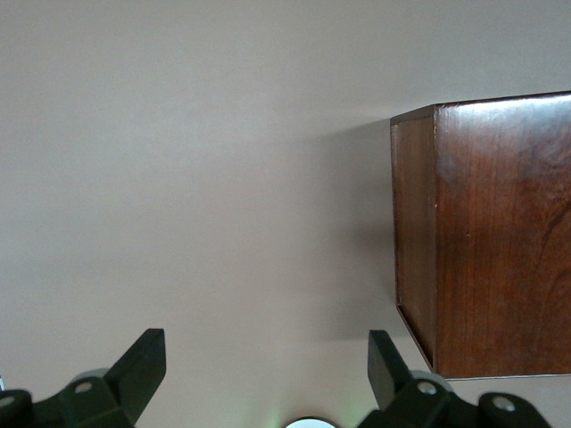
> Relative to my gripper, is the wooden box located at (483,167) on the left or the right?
right
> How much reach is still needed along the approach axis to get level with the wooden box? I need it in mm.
231
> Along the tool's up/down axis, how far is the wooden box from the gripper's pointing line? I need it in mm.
up: 99
